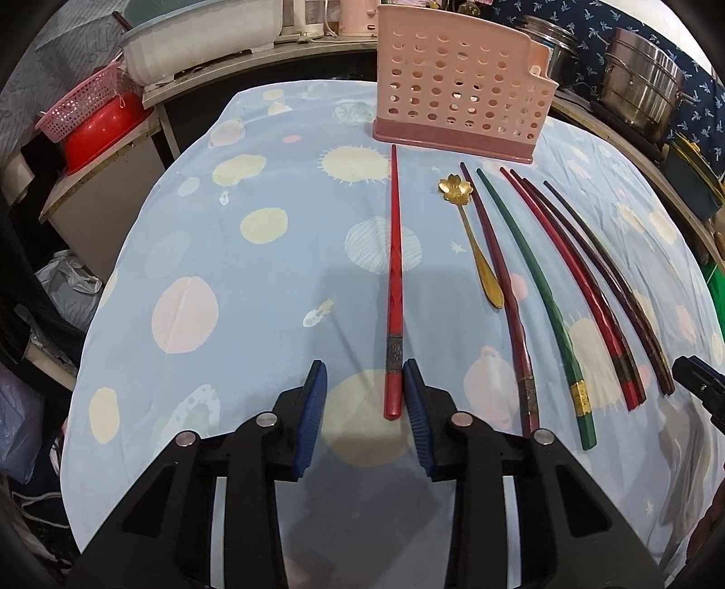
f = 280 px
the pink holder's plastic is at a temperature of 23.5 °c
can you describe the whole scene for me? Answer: a black two-jawed gripper is reaching over a table covered with a light blue patterned cloth, with a red chopstick between its jaws. more chopsticks and a gold spoon are laid out to the right, and a pink holder with holes stands at the back. around the table there are basins, metal pots and other household stuff.
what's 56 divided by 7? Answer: 8
What's the range from the camera to the pink perforated utensil holder at column 457, row 91 in millimeters? Tell me briefly. Answer: About 198 millimetres from the camera.
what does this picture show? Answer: a gripper over a table with chopsticks, a small spoon and a plastic holder laid out on a patterned cloth.
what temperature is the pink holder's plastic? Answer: 23.5 °c
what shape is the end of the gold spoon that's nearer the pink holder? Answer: like a flower
